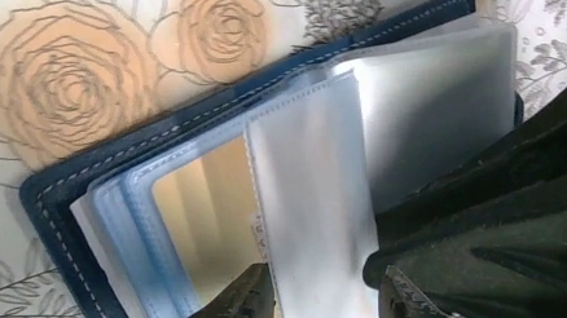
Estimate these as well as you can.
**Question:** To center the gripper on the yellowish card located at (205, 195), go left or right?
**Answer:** left

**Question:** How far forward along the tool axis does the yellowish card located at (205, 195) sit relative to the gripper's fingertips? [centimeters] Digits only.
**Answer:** 1.5

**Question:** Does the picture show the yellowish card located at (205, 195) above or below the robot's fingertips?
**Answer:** above

